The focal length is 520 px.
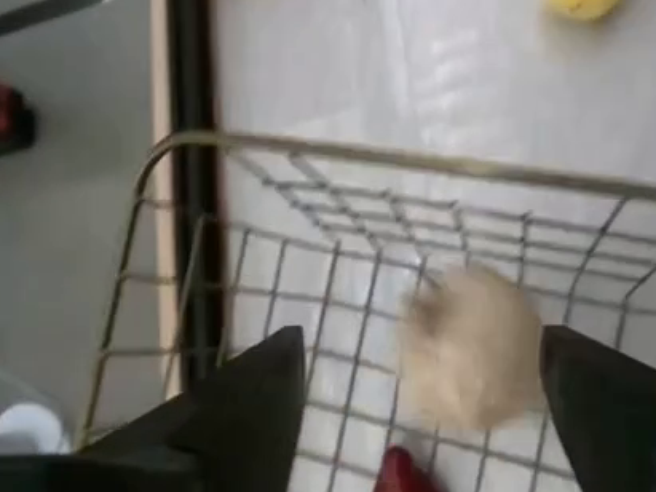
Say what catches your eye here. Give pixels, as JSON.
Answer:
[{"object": "basket", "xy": [498, 168]}]

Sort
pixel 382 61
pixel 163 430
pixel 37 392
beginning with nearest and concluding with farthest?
pixel 163 430 < pixel 382 61 < pixel 37 392

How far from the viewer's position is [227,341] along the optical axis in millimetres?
315

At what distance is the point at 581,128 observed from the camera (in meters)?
0.257

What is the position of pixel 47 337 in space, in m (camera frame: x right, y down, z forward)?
(-0.770, 0.255, 1.486)

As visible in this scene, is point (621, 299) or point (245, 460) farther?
point (621, 299)

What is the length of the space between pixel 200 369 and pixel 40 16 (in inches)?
68.54

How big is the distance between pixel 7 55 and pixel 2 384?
991 millimetres

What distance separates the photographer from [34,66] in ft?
5.377

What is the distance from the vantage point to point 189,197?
0.325 meters

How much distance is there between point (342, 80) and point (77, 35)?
5.135 ft

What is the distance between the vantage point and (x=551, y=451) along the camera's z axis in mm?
243

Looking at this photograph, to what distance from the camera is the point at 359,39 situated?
30.9 cm

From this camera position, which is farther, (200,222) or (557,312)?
(200,222)

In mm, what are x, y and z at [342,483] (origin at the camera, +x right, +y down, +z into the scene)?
(8, 130, 279)

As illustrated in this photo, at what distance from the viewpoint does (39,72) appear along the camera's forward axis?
163.0 cm

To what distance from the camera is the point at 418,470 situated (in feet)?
0.864

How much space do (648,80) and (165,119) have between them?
0.916 ft
